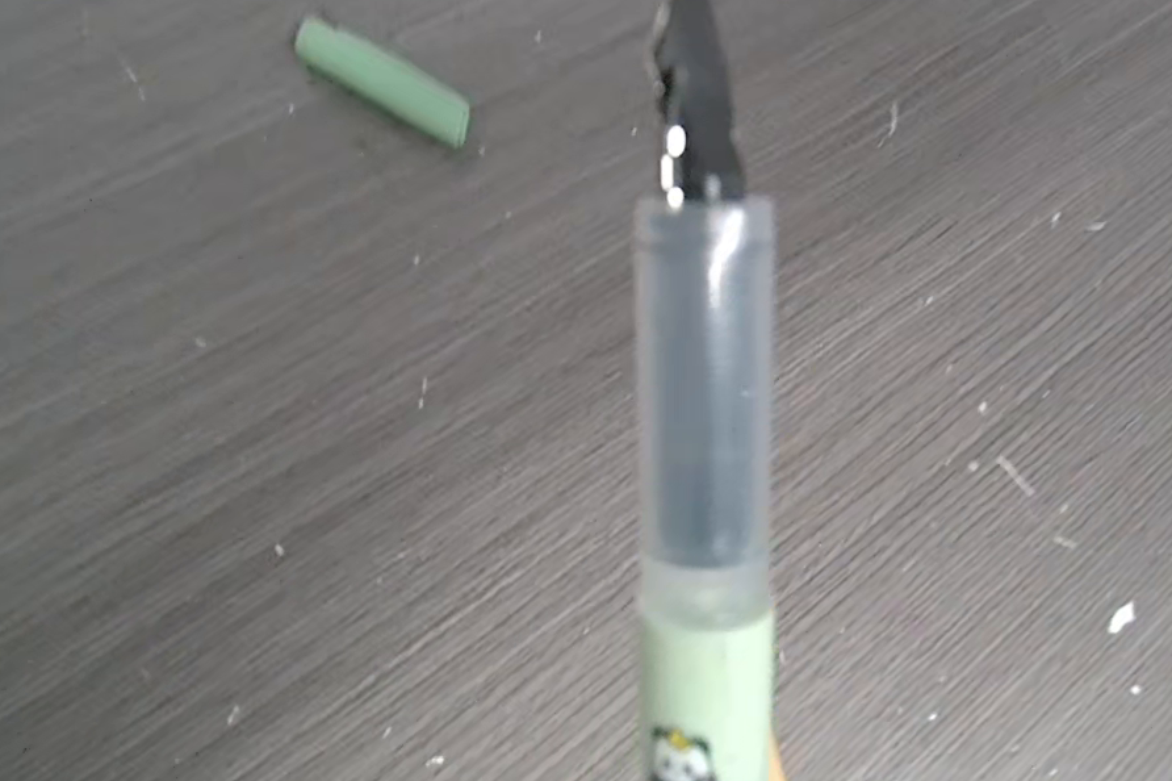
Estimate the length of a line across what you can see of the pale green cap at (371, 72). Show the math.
True span ≈ 6.1 cm
Edges: (297, 31), (470, 128)
Span in the image = √((470 − 297)² + (128 − 31)²) = 198 px
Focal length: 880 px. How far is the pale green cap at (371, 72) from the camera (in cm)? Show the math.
Distance = focal length × true span / span in the image = 880 × 6.1 / 198 = 27.1 cm
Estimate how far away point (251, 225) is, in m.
0.271
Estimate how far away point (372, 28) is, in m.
0.299
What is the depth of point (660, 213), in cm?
6.3
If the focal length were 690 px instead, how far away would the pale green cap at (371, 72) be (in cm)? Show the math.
Distance = focal length × true span / span in the image = 690 × 6.1 / 198 = 21.3 cm
